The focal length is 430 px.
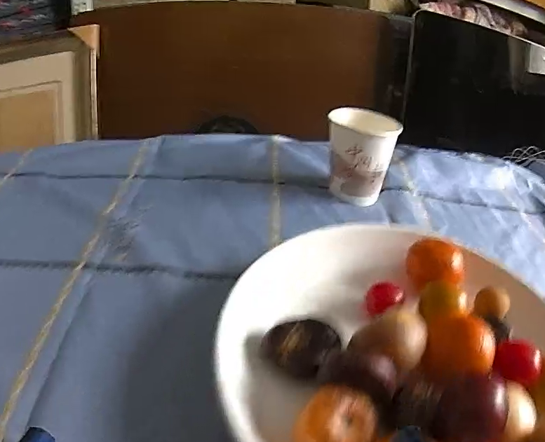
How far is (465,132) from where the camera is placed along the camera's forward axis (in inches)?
46.46

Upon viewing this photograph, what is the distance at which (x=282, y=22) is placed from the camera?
1127 millimetres

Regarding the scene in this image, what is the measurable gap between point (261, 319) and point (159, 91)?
41.90 inches

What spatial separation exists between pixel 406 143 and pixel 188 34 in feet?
2.224

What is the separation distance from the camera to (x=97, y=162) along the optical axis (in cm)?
48.5

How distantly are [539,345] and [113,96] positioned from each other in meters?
1.197

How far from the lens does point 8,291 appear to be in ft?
0.940

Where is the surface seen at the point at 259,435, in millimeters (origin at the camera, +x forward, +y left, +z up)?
(191, 5, -103)

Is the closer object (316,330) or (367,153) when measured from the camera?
(316,330)

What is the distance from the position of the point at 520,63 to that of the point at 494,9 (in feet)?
0.861

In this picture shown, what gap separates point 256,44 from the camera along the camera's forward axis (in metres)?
1.152

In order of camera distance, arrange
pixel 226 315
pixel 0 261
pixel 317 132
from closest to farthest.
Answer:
pixel 226 315 → pixel 0 261 → pixel 317 132

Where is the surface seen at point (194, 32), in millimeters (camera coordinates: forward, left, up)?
(1123, 199, 540)

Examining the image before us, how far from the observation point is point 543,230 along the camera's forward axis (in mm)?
458

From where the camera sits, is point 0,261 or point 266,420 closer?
point 266,420

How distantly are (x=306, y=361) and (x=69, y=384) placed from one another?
5.59 inches

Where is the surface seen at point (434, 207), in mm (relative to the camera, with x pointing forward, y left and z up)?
(454, -178, 21)

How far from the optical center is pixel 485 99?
3.715 feet

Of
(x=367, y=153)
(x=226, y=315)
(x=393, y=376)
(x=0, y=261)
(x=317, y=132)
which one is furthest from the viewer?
(x=317, y=132)

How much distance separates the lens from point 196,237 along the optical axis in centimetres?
36.5

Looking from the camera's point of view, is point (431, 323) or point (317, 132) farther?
point (317, 132)

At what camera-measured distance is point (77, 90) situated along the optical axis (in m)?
1.089

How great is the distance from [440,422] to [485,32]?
47.16 inches
